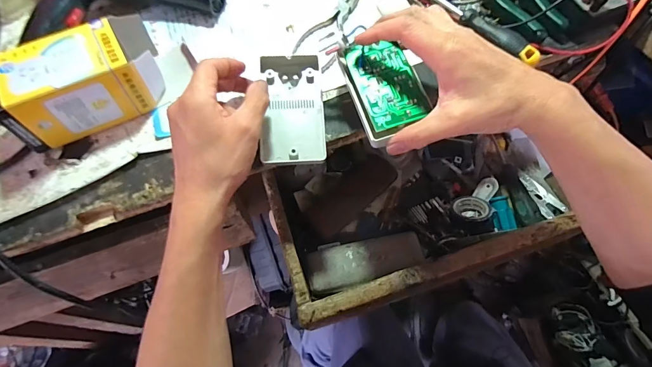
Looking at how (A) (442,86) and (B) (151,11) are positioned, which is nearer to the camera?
(A) (442,86)

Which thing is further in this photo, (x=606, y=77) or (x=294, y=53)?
(x=606, y=77)

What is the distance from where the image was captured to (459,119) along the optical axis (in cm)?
28.9

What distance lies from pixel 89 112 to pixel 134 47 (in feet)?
0.281

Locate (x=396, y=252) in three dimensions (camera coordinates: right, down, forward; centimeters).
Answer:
(9.1, 8.9, 46.2)

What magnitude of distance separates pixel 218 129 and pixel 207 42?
18.3cm

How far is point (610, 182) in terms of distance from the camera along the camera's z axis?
0.919 ft

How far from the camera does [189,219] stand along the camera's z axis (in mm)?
286

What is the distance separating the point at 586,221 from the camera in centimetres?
31.7

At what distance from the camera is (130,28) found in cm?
37.0

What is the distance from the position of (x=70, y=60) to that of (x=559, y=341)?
3.385 feet

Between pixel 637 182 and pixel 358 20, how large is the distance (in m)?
0.335

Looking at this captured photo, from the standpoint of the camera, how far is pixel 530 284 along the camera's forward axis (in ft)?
3.040

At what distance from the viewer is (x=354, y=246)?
1.510 ft

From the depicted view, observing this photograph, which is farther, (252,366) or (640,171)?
(252,366)

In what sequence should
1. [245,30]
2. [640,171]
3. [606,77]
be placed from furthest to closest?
[606,77], [245,30], [640,171]

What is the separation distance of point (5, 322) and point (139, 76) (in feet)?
1.235

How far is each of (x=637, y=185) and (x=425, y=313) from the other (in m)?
0.787

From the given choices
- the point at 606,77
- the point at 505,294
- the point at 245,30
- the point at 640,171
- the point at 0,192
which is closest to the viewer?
the point at 640,171

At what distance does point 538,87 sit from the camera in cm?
28.1

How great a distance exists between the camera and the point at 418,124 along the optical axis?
0.305m

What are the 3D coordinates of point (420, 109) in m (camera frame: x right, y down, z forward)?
(0.086, -0.067, 0.324)

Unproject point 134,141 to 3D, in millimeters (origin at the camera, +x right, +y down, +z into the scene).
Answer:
(-195, -42, 364)
